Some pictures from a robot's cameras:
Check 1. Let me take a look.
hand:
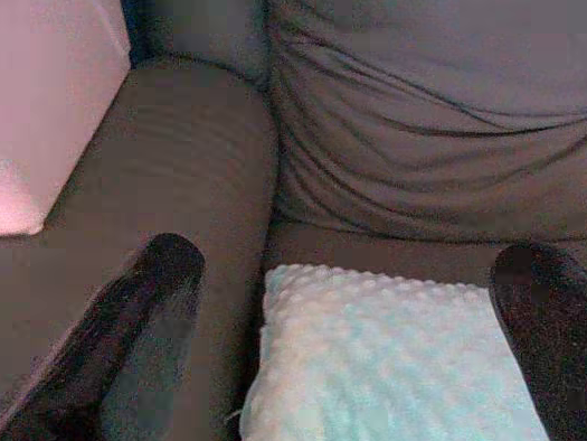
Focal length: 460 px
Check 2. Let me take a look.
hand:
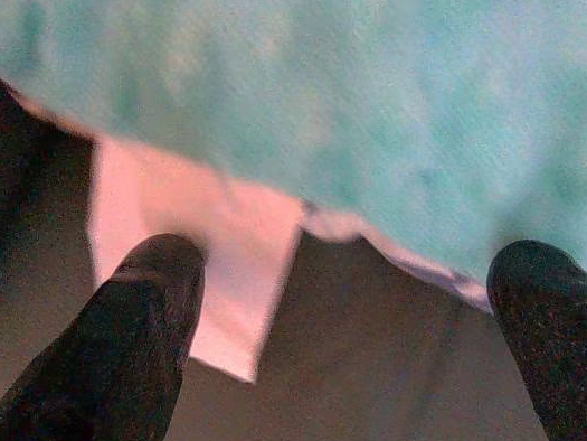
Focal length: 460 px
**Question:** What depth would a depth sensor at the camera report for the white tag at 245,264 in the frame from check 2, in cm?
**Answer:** 10.8 cm

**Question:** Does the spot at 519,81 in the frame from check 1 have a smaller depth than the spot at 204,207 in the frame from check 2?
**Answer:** nope

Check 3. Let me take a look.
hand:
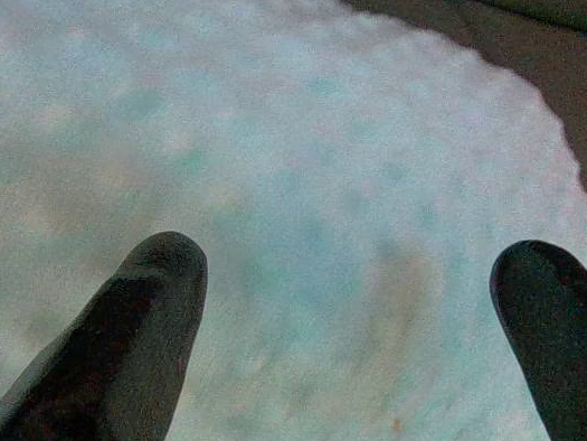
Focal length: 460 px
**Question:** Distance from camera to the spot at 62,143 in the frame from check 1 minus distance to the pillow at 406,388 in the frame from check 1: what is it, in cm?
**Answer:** 6.9 cm

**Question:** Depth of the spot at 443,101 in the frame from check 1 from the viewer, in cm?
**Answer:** 49.1 cm

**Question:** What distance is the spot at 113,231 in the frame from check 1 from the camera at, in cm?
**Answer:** 32.5 cm

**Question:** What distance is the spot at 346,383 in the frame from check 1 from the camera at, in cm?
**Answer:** 26.7 cm

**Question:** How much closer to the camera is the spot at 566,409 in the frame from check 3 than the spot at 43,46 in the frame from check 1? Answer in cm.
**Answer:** 24.0 cm

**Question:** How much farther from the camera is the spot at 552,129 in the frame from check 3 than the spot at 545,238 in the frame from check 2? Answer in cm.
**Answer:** 11.1 cm

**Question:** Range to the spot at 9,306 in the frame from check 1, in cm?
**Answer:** 27.2 cm

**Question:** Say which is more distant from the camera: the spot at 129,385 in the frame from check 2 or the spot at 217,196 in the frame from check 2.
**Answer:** the spot at 217,196 in the frame from check 2

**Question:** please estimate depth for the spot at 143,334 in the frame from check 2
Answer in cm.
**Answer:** 6.9 cm

